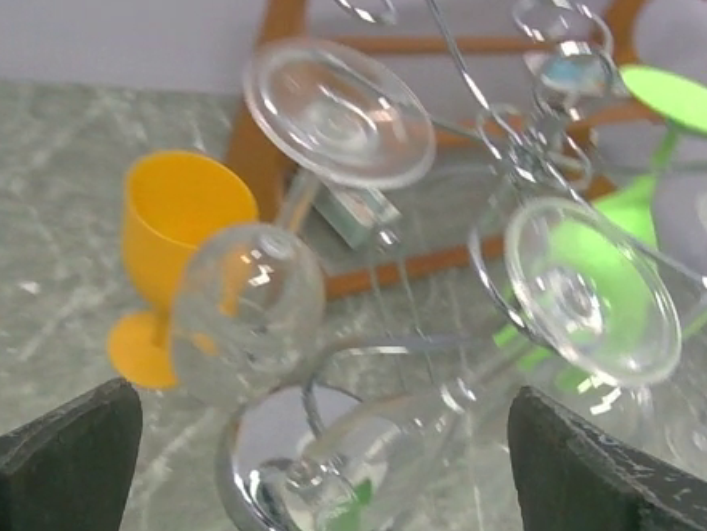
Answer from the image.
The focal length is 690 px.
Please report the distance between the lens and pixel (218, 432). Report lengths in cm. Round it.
52 cm
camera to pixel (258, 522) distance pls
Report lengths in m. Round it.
0.46 m
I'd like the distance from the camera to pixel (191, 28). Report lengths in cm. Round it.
74 cm
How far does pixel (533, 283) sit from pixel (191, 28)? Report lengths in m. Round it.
0.62 m
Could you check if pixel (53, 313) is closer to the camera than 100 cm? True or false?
true
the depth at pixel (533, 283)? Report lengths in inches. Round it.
8 in
